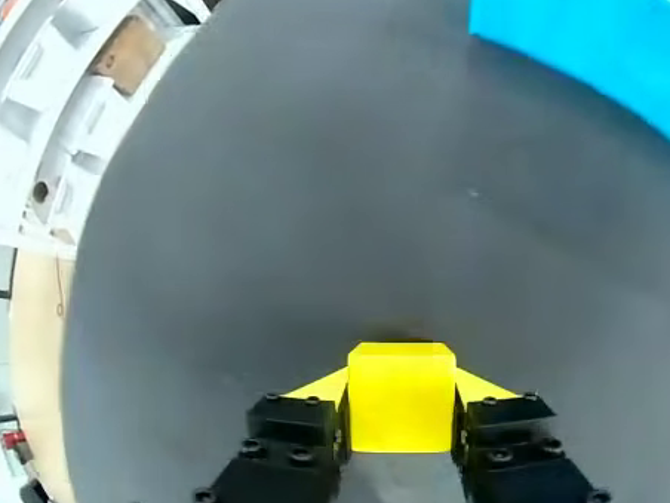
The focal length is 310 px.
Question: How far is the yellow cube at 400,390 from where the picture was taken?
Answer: It's roughly 85 mm from the lens.

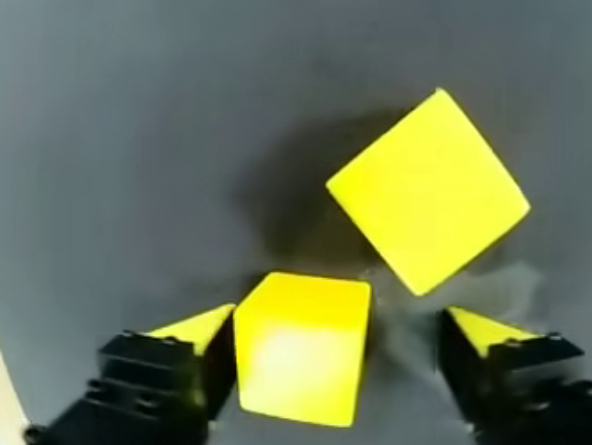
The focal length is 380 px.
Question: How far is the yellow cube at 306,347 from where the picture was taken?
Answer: It's roughly 81 mm from the lens.

